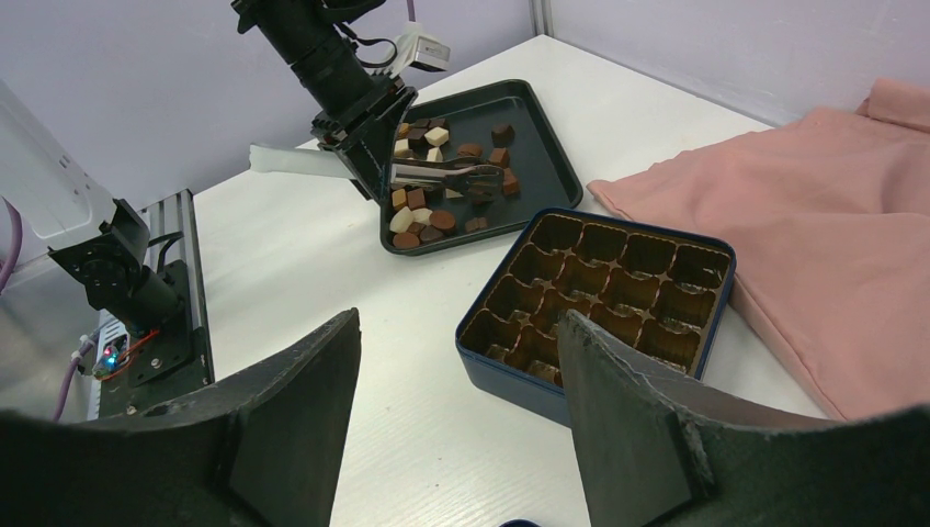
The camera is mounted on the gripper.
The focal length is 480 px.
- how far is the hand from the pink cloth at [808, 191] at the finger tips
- approx. 43.1 cm
